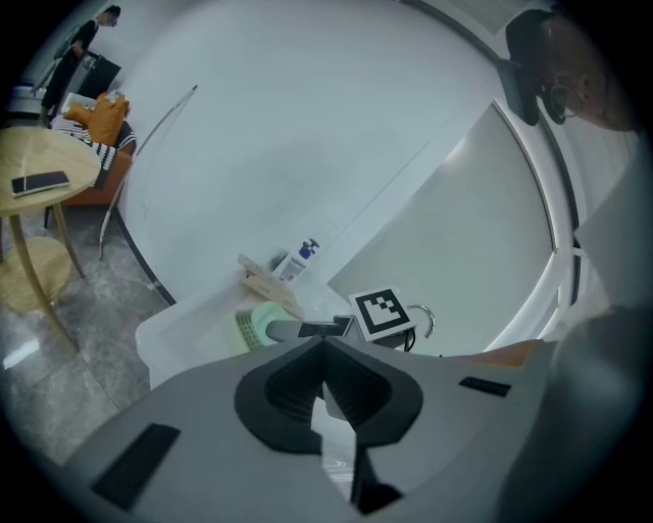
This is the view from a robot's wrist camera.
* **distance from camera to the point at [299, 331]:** 17 cm
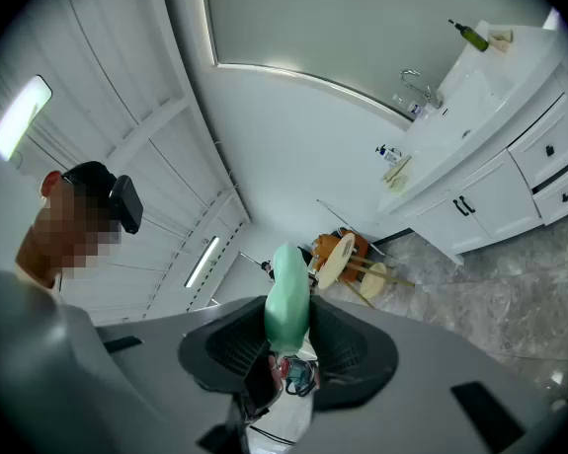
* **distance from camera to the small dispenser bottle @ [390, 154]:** 72 cm
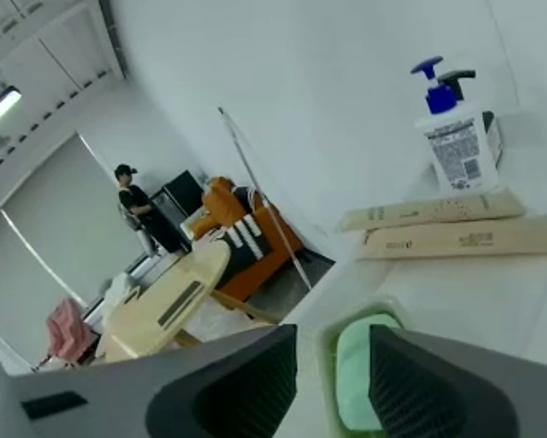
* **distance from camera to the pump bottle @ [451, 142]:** 21 cm
